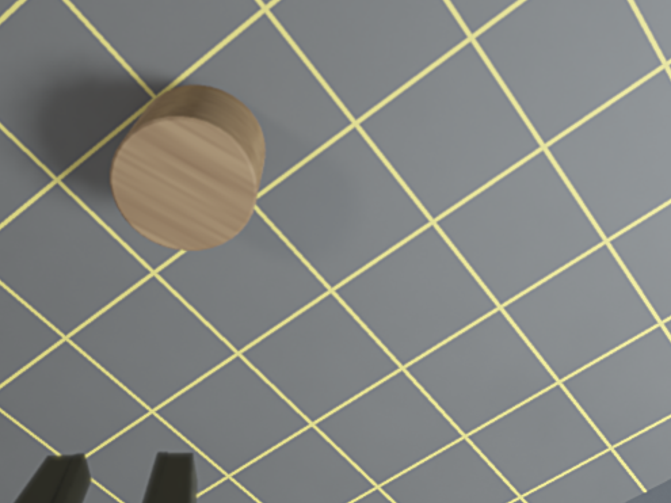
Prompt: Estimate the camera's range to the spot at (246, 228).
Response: Roughly 0.232 metres.

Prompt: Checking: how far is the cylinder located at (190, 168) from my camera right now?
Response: Roughly 0.189 metres.

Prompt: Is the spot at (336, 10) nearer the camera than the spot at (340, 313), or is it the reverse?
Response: The spot at (336, 10).

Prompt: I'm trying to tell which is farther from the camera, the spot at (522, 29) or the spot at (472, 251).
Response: The spot at (472, 251).

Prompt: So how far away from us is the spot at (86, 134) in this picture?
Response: Roughly 0.217 metres.

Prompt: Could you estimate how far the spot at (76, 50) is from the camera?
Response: Roughly 0.205 metres.

